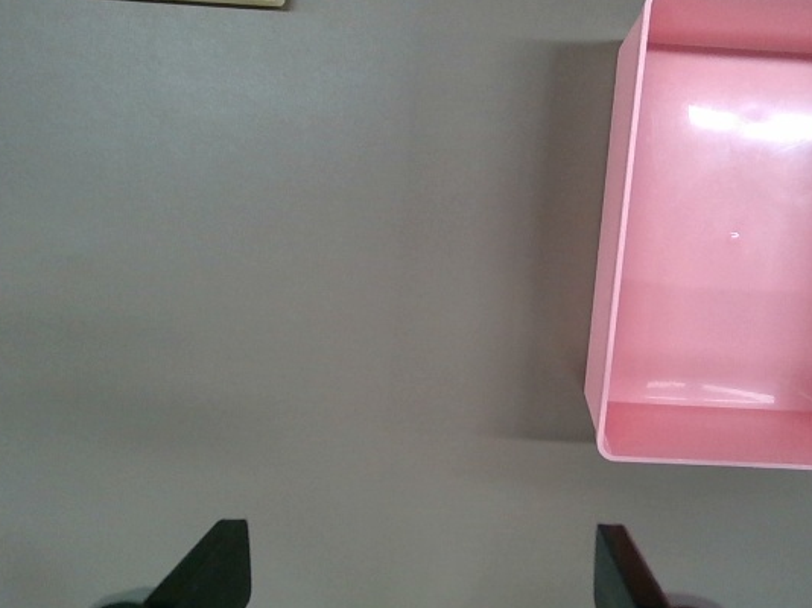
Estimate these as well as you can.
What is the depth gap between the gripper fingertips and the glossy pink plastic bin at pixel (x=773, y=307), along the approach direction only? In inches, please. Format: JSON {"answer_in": 13.8}
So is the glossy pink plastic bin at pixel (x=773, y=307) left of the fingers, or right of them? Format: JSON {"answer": "right"}
